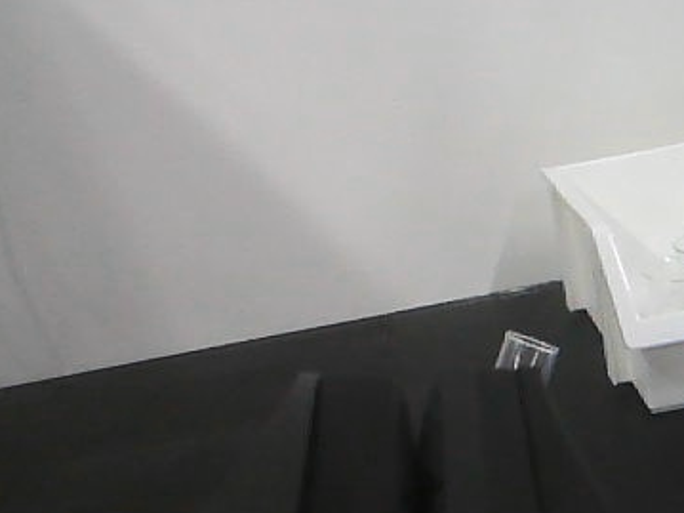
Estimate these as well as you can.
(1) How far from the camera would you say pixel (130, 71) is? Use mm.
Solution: Pixel (130, 71) sits 776 millimeters from the camera.
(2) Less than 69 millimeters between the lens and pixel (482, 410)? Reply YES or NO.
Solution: NO.
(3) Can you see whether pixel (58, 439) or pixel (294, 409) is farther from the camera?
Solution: Between pixel (58, 439) and pixel (294, 409), the one lying at greater depth is pixel (58, 439).
